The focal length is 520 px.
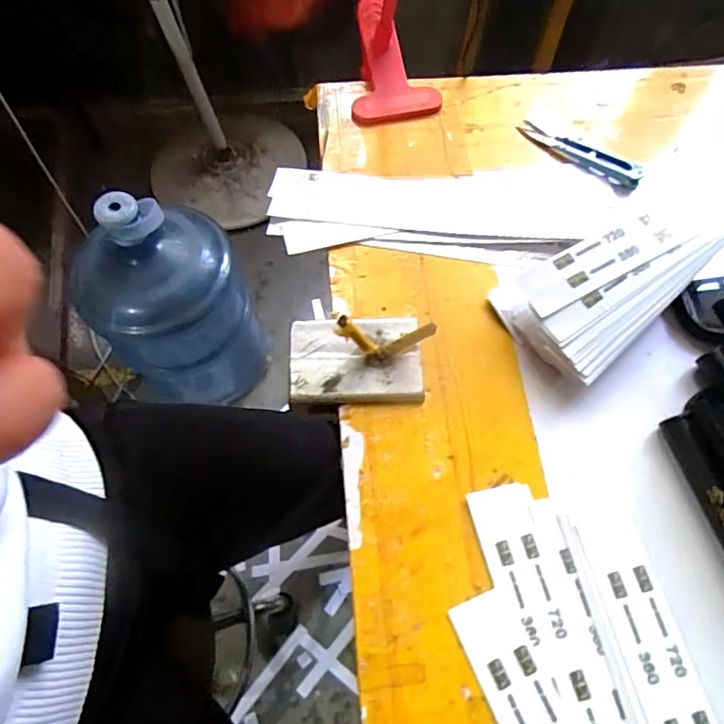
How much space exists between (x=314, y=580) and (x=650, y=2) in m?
1.714

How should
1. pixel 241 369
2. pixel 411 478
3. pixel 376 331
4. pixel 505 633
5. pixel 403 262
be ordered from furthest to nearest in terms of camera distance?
pixel 241 369, pixel 403 262, pixel 376 331, pixel 411 478, pixel 505 633

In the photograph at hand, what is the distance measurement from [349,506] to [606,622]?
0.468 ft

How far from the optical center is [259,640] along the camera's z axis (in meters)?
0.896

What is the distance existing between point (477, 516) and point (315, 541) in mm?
749

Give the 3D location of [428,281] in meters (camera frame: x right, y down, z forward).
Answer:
(0.046, -0.056, 0.358)

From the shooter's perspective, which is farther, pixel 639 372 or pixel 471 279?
pixel 471 279

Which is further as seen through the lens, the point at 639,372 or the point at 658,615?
the point at 639,372

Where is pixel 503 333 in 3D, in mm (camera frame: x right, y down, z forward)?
(92, -19, 337)

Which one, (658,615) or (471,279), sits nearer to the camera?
(658,615)

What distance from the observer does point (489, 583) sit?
27.1 cm

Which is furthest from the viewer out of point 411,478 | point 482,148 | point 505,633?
point 482,148

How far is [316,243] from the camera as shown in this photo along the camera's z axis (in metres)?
0.367

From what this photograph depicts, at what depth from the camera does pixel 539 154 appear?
1.342 feet

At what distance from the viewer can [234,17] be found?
1529mm

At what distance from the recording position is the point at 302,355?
32.3cm

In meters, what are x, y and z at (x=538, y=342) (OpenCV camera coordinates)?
(0.108, -0.012, 0.318)

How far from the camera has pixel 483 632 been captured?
0.261 m

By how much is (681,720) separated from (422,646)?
0.404 feet

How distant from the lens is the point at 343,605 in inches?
36.64

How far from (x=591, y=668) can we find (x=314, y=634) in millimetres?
755

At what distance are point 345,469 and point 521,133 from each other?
1.002 ft

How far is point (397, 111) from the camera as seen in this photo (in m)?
0.421
